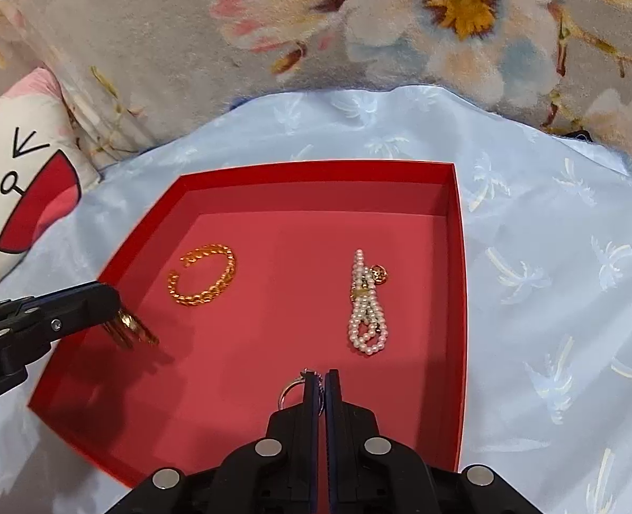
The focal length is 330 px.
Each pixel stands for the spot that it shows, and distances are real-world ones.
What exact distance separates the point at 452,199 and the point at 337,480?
0.187 meters

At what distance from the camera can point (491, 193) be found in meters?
0.237

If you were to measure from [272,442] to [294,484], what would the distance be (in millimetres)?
13

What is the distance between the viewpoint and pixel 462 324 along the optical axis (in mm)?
126

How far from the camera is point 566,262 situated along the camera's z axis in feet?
0.600

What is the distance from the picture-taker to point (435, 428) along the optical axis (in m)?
0.139

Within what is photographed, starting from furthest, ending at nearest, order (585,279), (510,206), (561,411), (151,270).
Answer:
(151,270)
(510,206)
(585,279)
(561,411)

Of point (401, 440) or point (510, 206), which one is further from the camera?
point (510, 206)

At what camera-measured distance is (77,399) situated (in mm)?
174

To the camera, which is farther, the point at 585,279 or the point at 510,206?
the point at 510,206

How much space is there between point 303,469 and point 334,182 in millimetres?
217

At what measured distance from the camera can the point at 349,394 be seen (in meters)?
0.164

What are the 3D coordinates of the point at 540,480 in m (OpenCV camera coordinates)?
(0.113, 0.106, 0.105)

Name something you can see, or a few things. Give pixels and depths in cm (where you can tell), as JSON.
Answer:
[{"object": "thin silver ring", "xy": [295, 389]}, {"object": "cat-face pillow", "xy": [2, 184]}, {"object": "red tray", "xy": [459, 274], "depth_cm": 15.5}, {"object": "gold open bangle", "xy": [204, 281]}]

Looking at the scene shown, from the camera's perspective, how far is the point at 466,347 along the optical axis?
0.119 meters

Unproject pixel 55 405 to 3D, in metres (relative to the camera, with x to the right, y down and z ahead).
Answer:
(-0.181, 0.093, 0.154)

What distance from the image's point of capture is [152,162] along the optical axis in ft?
1.384

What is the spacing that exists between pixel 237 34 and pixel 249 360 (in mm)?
345
